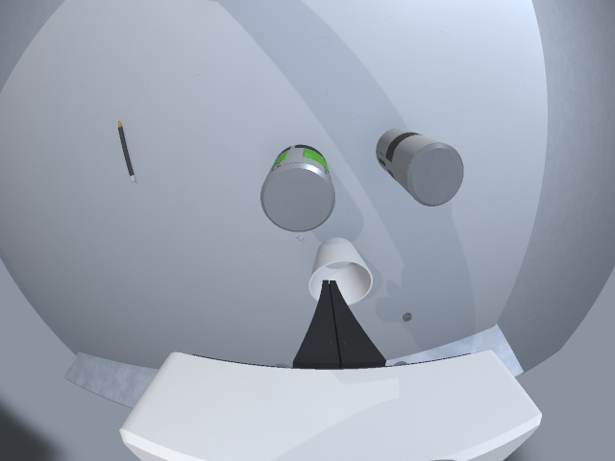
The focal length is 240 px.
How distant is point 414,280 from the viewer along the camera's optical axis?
0.43m

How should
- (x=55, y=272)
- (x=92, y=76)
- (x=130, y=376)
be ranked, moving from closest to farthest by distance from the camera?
(x=92, y=76) < (x=55, y=272) < (x=130, y=376)

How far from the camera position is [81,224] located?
36.4 cm

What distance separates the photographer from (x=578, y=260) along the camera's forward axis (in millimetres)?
1268

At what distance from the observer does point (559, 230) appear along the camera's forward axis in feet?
3.59

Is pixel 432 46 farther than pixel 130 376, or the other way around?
pixel 130 376

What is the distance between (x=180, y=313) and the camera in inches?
19.09

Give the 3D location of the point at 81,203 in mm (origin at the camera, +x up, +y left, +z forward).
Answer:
(57, 470, 339)

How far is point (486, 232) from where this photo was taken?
0.38 m

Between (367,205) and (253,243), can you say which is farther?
(253,243)

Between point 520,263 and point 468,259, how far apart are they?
0.20m

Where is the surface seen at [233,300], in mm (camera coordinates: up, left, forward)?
(-140, 150, 454)

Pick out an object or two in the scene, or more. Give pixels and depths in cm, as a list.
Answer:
- nut [406, 317]: 47.1 cm
- can [298, 190]: 22.4 cm
- cup [342, 272]: 39.8 cm
- pen [126, 152]: 29.3 cm

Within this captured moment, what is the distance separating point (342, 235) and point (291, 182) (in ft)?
0.59

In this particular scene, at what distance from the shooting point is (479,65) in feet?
0.76

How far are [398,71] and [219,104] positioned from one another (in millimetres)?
241

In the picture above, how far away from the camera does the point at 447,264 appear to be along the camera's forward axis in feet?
1.35

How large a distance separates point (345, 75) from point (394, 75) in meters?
0.07
